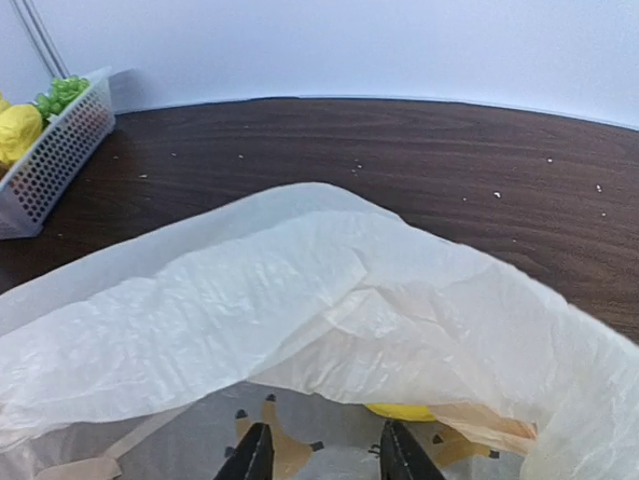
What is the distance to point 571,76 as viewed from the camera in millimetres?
341

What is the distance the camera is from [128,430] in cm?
22.1

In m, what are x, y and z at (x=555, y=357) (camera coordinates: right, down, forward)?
(0.143, 0.071, 0.182)

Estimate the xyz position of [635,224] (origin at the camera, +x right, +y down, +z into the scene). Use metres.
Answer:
(0.287, -0.015, 0.246)

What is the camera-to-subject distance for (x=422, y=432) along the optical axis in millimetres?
197

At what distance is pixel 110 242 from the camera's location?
363 mm

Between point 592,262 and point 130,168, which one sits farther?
point 130,168

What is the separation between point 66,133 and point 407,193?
479mm

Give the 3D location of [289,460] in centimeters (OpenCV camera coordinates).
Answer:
(-1.9, 13.6, 19.8)

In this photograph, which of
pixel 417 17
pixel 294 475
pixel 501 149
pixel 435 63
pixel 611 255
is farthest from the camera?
pixel 435 63

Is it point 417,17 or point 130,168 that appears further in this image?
point 130,168

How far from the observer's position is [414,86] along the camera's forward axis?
0.44 metres

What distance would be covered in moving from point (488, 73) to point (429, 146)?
5.74 inches

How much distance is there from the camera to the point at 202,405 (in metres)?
0.23

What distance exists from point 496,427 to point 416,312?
0.09 m

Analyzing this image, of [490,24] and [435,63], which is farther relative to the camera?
[435,63]

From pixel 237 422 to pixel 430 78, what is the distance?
0.43m

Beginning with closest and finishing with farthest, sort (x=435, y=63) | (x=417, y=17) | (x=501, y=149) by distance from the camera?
(x=501, y=149)
(x=417, y=17)
(x=435, y=63)

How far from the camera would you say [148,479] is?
197mm

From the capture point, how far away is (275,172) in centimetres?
37.8

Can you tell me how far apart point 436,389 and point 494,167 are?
22.9 centimetres

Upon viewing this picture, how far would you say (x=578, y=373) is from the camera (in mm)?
171

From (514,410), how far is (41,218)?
0.57 m
